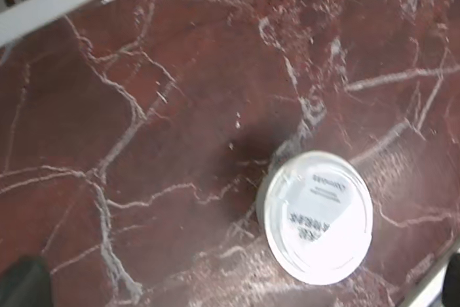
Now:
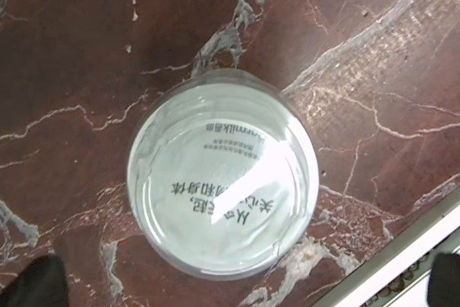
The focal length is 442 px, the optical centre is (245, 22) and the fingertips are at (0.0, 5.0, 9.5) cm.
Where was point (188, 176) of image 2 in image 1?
[298, 210]
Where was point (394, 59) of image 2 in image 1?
[389, 169]
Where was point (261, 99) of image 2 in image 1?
[340, 163]
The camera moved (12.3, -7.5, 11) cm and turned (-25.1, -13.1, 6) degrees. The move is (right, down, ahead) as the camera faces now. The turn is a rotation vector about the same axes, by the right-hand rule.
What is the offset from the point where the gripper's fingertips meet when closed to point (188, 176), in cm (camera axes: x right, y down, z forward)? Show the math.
In image 1: (298, 210)
Lens distortion: small
Corrected for the turn = (298, 210) rotated by (25.1, 13.1, -6) degrees = (407, -1)
Shift in x = 407 - 188 = 219 px
Pixels from centre = 407 - 245 = 162 px
Depth = (focal length * move right - pixels from centre * move ahead) / shift = (442 * 12.3 - 162 * 11) / 219 = (5436.6 - 1782) / 219 = 3654.6 / 219 = 16.7 cm
Right of the camera ≈ -2.2 cm
Down from the camera ≈ 5.4 cm
Offset = (right, down, depth) - fingertips = (-2.2, 5.4, 16.7) - (0.0, 5.0, 9.5) = (-2.2, 0.4, 7.2) cm
Would closing now pinch that exact spot? no
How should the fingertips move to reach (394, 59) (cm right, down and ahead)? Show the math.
In image 1: (389, 169)
Lens distortion: small
Corrected for the turn = (389, 169) rotated by (25.1, 13.1, -6) degrees = (510, -48)
Shift in x = 510 - 394 = 116 px
Pixels from centre = 510 - 245 = 265 px
Depth = (focal length * move right - pixels from centre * move ahead) / shift = (442 * 12.3 - 265 * 11) / 116 = (5436.6 - 2915) / 116 = 2521.6 / 116 = 21.7 cm
Right of the camera = (x - centre x) * depth / focal length = (394 - 245) * 21.7 / 442 = 7.3 cm
Down from the camera = (y - centre y) * depth / focal length = (59 - 22) * 21.7 / 442 = 1.8 cm
Offset = (right, down, depth) - fingertips = (7.3, 1.8, 21.7) - (0.0, 5.0, 9.5) = (7.3, -3.2, 12.2) cm
Would closing now pinch that exact spot? no
